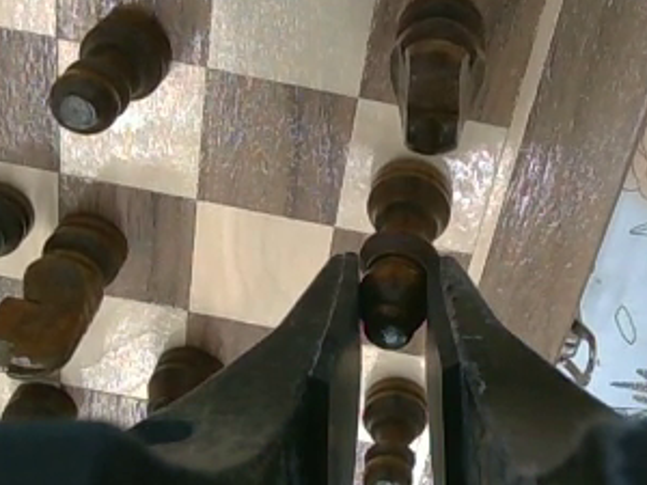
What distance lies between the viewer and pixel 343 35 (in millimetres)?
156

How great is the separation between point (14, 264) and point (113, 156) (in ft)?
0.131

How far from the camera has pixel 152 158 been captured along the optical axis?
17.7cm

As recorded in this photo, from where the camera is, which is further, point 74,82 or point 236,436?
point 74,82

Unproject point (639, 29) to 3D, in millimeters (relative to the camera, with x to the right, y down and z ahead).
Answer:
(57, -39, 146)

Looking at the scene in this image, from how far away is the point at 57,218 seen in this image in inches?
7.45

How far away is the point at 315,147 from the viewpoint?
0.170 m

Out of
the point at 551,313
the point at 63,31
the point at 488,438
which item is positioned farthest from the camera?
the point at 551,313

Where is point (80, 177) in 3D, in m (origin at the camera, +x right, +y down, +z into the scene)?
(-0.051, -0.014, 0.182)

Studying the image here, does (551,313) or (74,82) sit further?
(551,313)

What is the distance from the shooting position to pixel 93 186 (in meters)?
0.183

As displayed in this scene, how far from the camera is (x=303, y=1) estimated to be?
153mm

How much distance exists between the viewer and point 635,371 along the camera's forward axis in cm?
22.1

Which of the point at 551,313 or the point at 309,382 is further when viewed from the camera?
the point at 551,313

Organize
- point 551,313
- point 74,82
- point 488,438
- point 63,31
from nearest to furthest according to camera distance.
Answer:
point 488,438 → point 74,82 → point 63,31 → point 551,313

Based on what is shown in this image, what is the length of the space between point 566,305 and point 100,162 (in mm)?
104

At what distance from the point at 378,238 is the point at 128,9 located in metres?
0.064

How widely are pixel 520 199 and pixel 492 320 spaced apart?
6.4cm

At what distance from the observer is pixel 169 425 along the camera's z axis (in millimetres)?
80

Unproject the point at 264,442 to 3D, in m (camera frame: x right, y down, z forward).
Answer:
(-0.005, 0.017, 0.073)

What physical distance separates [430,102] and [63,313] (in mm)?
86

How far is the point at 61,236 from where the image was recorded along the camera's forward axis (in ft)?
0.597

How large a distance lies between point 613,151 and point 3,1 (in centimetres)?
12.1
